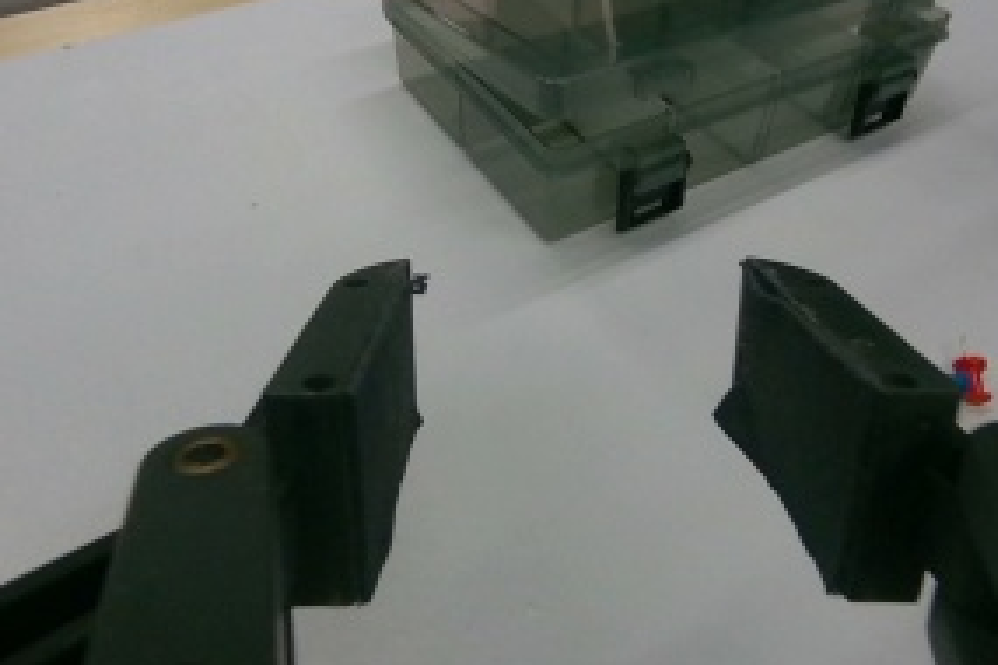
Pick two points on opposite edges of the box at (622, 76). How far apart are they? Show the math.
True size ≈ 21.5 cm
Endpoints: (435, 117), (938, 8)
Size in the image = √((938 − 435)² + (117 − 8)²) = 515 px
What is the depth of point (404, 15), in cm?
30.6
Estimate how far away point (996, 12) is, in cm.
41.0
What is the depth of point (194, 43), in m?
0.36
